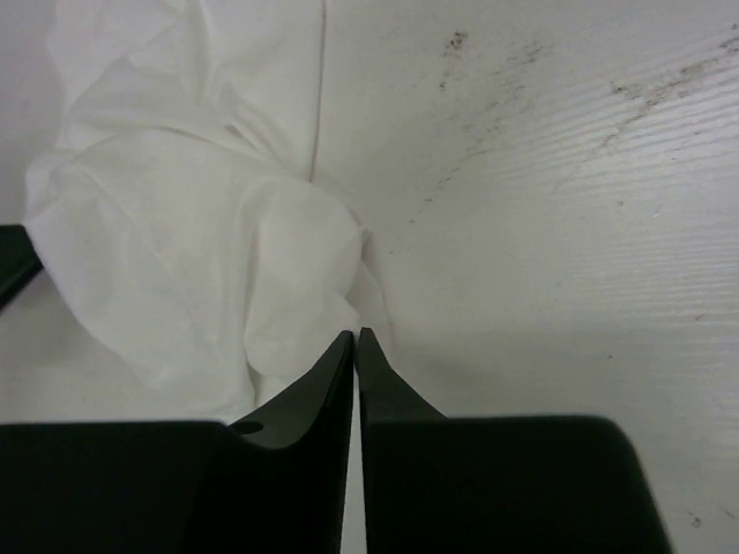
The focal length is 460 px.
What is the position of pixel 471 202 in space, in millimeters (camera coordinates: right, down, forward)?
(42, -33, 192)

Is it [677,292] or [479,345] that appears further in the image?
[479,345]

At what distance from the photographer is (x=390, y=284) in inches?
8.28

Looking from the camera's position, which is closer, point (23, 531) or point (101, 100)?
point (23, 531)

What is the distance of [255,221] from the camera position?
220 mm

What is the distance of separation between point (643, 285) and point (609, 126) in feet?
0.198

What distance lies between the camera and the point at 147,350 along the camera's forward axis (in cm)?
25.1

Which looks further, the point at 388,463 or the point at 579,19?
the point at 579,19

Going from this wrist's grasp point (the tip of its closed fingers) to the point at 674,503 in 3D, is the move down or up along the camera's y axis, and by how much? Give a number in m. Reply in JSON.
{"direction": "down", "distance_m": 0.063}

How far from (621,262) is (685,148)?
4.4 cm

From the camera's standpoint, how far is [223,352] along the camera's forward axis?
23.5cm

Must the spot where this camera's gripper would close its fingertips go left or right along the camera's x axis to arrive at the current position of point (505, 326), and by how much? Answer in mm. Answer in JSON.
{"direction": "right", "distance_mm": 60}

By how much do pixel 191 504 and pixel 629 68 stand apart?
0.193 metres

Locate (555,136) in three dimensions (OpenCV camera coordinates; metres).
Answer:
(0.072, -0.056, 0.175)

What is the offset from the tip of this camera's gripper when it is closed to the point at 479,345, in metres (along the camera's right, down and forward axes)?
(0.051, 0.008, 0.045)

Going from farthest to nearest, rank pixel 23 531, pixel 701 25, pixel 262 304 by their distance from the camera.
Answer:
pixel 262 304 > pixel 701 25 > pixel 23 531

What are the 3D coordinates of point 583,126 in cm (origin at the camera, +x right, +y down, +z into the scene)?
(8.0, -5.9, 17.1)

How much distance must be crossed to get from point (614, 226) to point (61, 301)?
359mm

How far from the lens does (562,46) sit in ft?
0.564

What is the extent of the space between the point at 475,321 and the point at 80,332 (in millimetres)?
285

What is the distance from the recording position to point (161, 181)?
244mm

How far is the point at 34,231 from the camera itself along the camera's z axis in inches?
10.39

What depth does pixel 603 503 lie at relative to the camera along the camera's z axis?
0.030 metres

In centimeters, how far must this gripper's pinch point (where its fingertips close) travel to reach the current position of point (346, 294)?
6.8

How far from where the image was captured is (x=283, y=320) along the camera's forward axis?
219 mm

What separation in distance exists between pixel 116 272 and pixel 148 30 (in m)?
0.150

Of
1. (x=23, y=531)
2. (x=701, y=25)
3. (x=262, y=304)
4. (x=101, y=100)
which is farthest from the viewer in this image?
(x=101, y=100)
